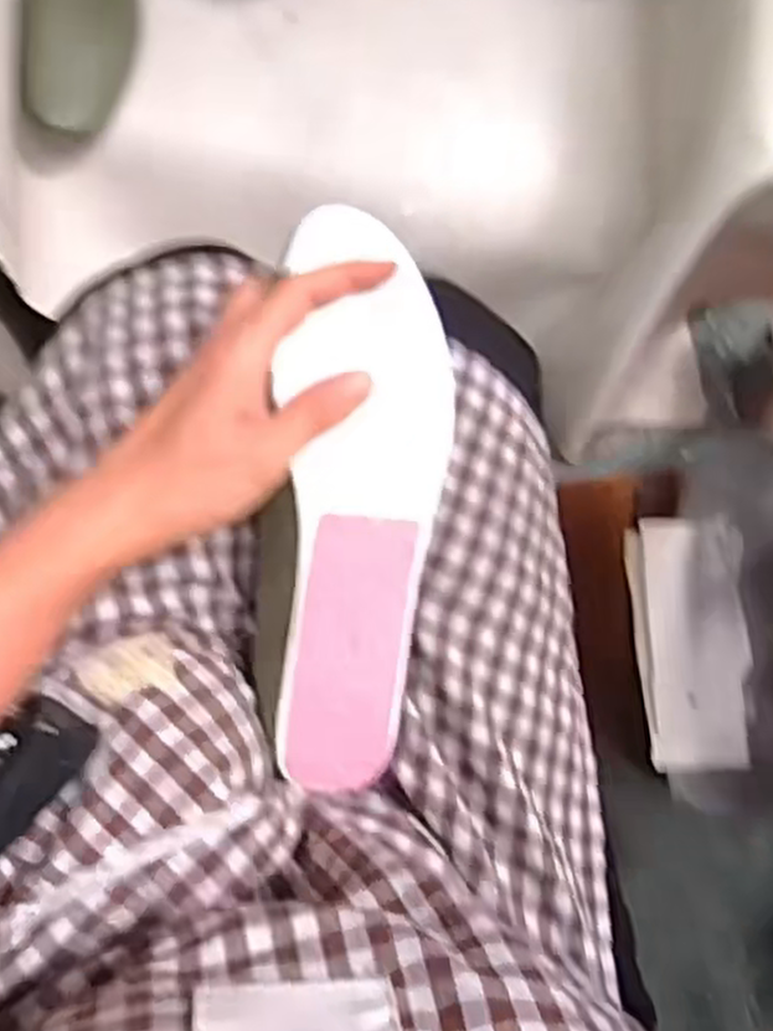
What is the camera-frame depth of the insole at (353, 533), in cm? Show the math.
Opposite edges: (372, 215), (335, 793)
Real size across the view ≈ 25.7 cm
Size in pixels = √((372 − 335)² + (793 − 215)²) = 579 px
Focal length ≈ 920 px
Depth = focal length × real size / size in pixels = 920 × 25.7 / 579 = 40.8 cm
